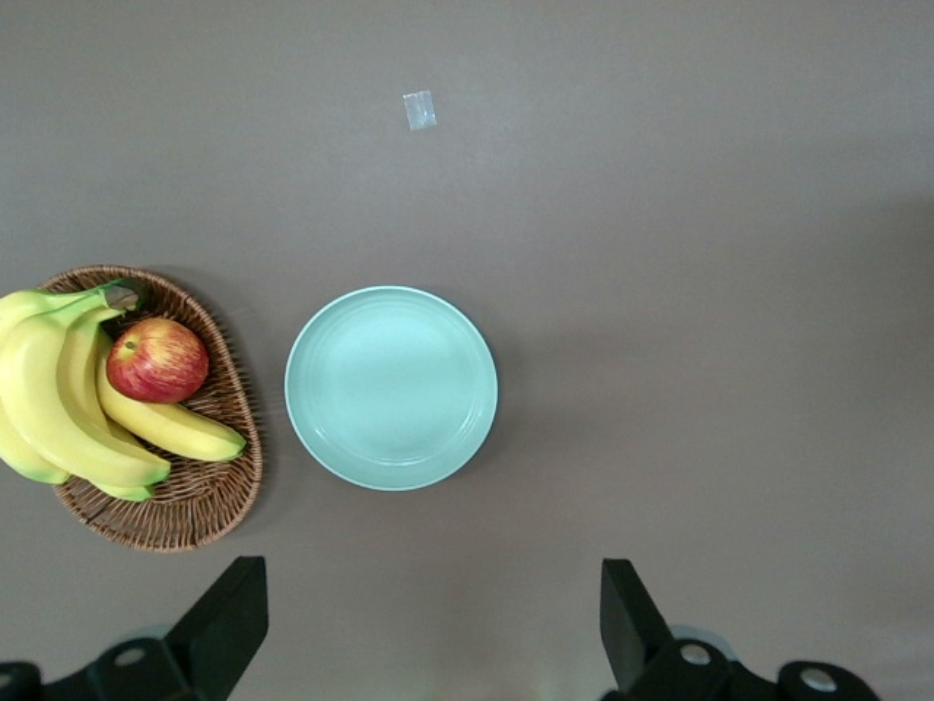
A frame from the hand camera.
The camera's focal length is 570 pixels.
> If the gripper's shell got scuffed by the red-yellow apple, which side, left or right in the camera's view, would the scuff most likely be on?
Left.
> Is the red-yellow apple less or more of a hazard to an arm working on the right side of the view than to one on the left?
Less.
